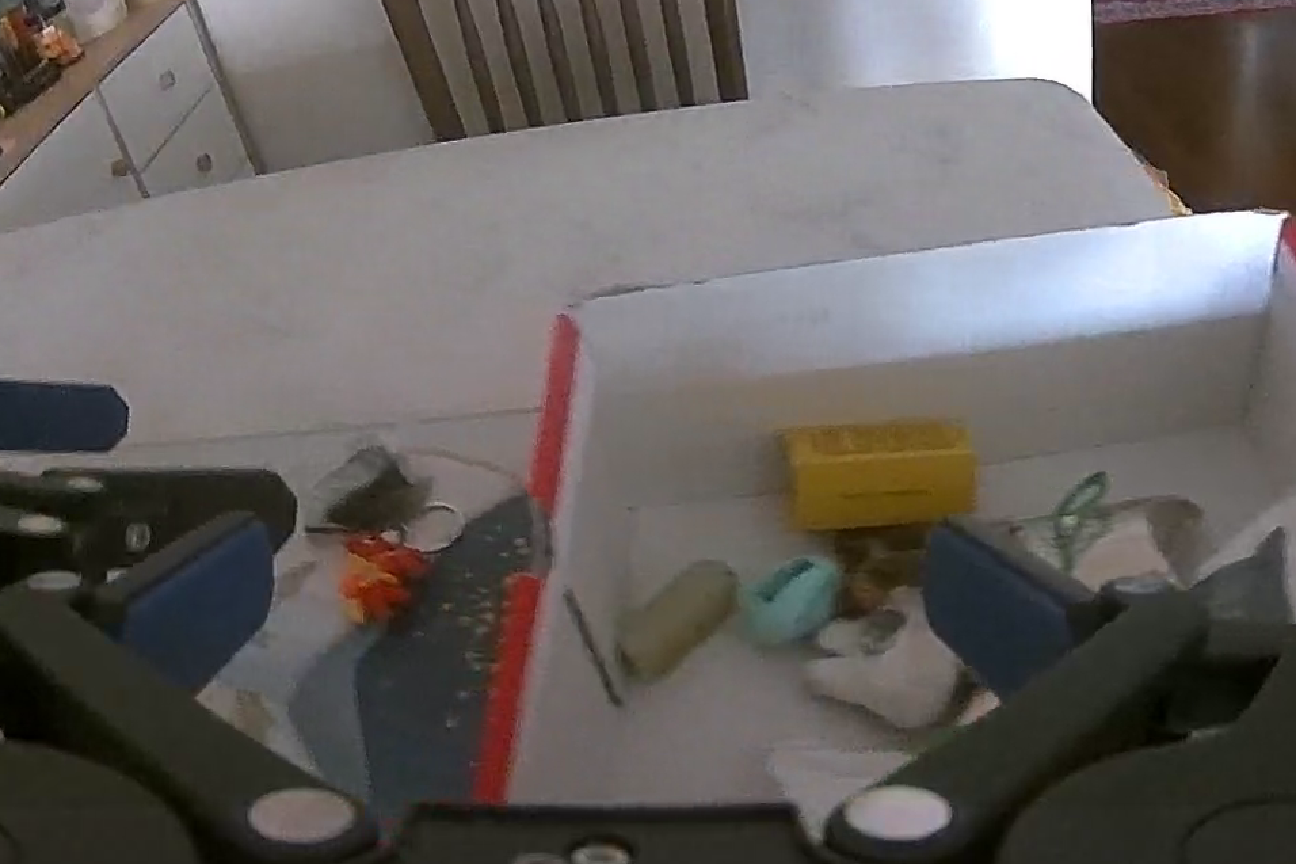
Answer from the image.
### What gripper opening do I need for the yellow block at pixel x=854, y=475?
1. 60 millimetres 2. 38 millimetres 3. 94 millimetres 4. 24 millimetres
2.

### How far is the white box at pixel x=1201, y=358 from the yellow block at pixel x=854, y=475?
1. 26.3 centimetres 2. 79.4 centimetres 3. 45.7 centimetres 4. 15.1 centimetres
4.

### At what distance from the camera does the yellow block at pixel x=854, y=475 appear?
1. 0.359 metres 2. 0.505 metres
1.

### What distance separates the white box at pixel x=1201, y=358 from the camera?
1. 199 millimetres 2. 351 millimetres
2.

